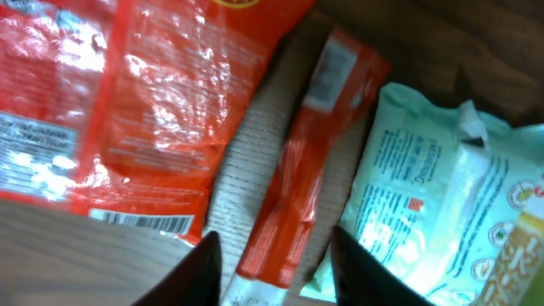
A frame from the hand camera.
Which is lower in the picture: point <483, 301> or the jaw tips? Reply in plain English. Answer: Point <483, 301> is lower in the picture.
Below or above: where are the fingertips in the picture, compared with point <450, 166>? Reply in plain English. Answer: The fingertips appear below point <450, 166> in the picture.
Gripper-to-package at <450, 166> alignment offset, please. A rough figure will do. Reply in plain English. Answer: The move is 8 cm right and 2 cm up.
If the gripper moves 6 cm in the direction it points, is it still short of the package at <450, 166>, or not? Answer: No
